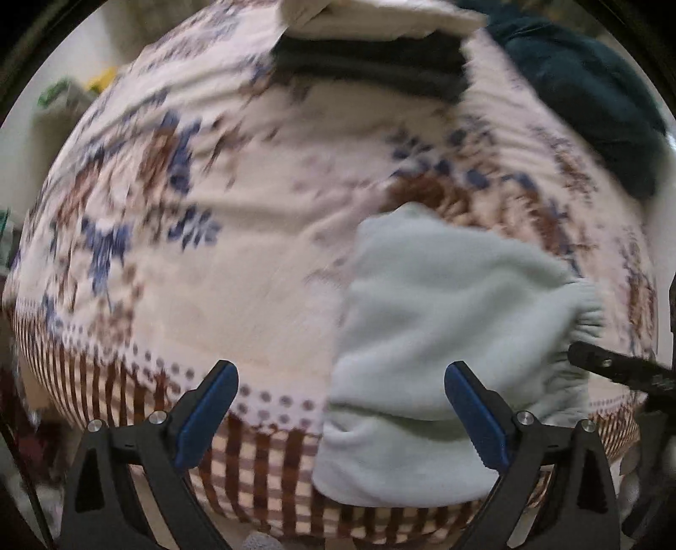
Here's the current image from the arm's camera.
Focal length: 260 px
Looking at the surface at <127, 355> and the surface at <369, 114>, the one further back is the surface at <369, 114>.
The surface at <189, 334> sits 20.6 centimetres from the camera.
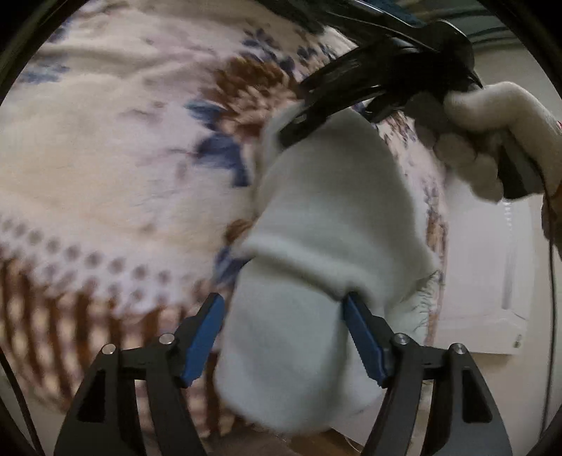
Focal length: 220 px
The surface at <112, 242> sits 12.2 centimetres from the camera.
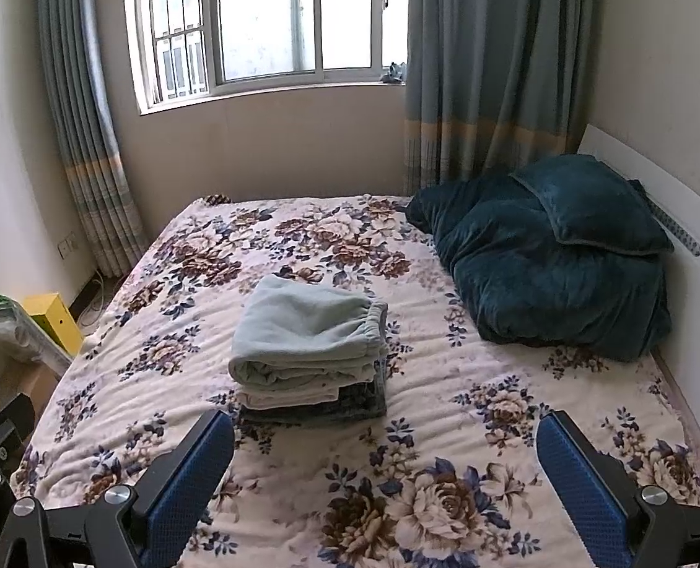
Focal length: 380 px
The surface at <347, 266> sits 122.1 centimetres from the camera.
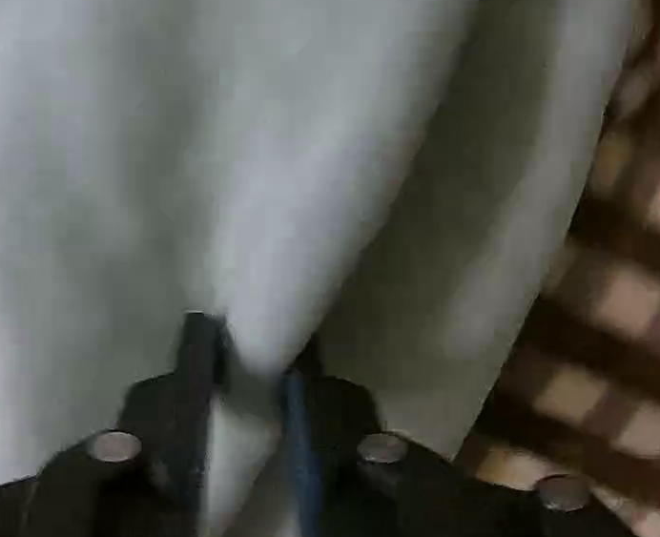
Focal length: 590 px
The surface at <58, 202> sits 13.2 centimetres from the camera.
